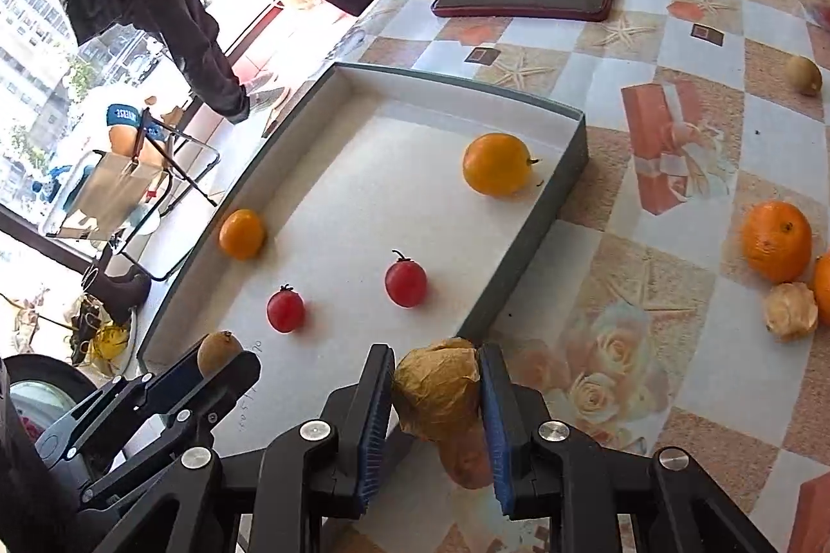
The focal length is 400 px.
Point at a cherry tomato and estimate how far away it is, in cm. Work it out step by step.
Position in the image: (404, 280)
Edges: (399, 305), (413, 261)
Span in the image = √((413 − 399)² + (305 − 261)²) = 46 px
Real span ≈ 2.3 cm
Distance from the camera = focal length × real span / span in the image = 400 × 2.3 / 46 = 20.0 cm
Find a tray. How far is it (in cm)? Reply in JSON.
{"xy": [358, 178], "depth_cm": 26.3}
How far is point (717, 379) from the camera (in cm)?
13.8
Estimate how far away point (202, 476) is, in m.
0.06
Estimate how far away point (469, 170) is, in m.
0.20
